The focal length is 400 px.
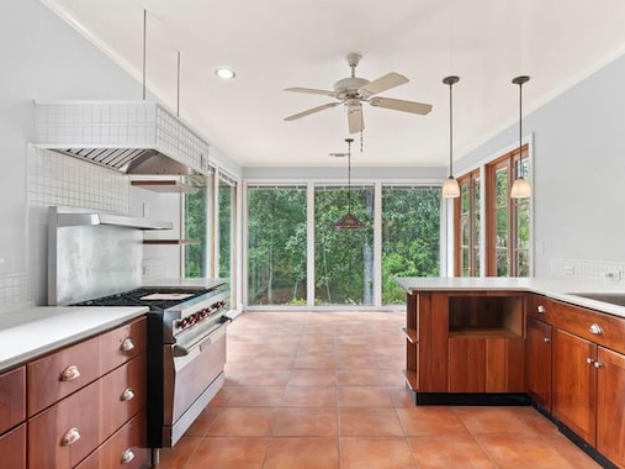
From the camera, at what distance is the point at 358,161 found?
21.6 feet

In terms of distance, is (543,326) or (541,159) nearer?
(543,326)

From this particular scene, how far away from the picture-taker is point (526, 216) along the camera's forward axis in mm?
4267

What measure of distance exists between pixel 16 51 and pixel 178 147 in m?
0.92

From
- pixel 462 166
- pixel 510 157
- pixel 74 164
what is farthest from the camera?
pixel 462 166

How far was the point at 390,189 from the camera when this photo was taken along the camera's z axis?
273 inches

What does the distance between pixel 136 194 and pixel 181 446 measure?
1939mm

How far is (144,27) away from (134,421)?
2.27 meters

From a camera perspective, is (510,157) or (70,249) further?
(510,157)

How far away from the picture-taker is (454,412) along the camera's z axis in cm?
290

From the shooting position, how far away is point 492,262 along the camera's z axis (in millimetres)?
5185

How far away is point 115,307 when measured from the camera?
6.98 feet

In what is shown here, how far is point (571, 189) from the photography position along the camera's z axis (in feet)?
11.3

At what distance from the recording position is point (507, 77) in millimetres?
3280

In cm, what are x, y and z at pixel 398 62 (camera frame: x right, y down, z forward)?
(64, -129, 296)

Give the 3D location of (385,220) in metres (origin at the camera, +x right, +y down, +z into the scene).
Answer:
(1.26, -0.25, 6.91)

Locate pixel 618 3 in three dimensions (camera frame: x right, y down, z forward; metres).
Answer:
(1.72, -1.30, 2.25)

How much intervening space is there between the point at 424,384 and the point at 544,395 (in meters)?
0.78

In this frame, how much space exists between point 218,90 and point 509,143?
3.24 metres

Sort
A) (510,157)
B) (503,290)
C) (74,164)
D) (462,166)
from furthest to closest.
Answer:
(462,166), (510,157), (503,290), (74,164)

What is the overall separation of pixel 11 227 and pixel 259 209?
195 inches

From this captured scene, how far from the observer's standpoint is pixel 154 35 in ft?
8.30
